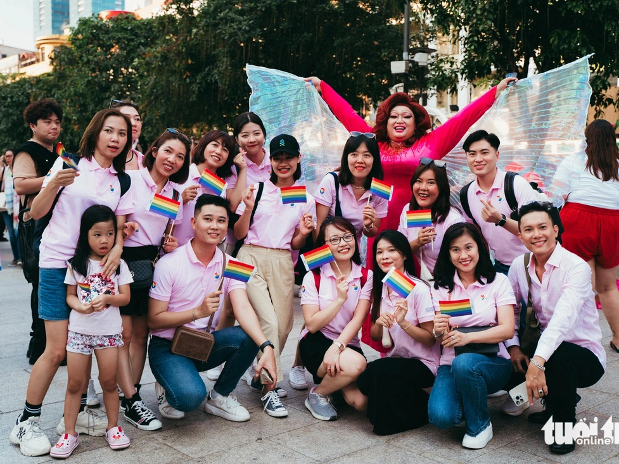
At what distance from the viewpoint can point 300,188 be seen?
173 inches

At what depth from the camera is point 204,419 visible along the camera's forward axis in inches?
161

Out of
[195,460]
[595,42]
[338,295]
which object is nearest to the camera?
[195,460]

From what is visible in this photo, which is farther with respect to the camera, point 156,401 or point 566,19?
point 566,19

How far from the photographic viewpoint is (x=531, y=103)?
15.5 ft

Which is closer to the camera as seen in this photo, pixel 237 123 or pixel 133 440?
pixel 133 440

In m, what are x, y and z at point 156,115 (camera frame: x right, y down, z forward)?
(-3.96, -3.03, 16.74)

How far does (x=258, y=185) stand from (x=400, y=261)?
1155 millimetres

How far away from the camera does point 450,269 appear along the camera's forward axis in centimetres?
392

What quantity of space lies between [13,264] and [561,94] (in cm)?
998

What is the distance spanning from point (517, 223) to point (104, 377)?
2646 millimetres

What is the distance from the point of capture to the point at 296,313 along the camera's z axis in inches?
284

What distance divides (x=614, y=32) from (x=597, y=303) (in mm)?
3795

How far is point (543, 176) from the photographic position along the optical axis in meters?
4.64

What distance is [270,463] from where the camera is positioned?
3.38m

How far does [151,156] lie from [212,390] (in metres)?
1.59

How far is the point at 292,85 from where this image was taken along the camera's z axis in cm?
552

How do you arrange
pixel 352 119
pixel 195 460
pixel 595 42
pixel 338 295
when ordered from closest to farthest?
pixel 195 460 → pixel 338 295 → pixel 352 119 → pixel 595 42

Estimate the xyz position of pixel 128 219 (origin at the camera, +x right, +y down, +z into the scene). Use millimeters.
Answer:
(-1107, -74, 3952)

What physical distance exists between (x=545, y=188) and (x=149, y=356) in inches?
116

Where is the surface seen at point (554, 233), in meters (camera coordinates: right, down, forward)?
(1.43, 0.01, 3.74)

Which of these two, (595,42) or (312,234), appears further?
(595,42)

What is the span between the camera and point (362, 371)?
3.98m
